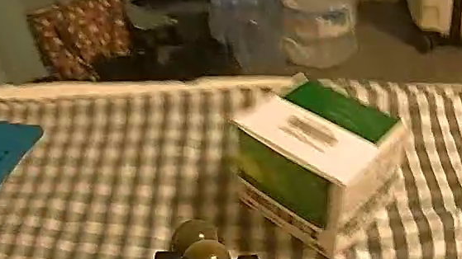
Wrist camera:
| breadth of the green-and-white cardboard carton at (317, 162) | 10.0 cm |
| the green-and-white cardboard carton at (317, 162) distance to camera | 29.0 cm |
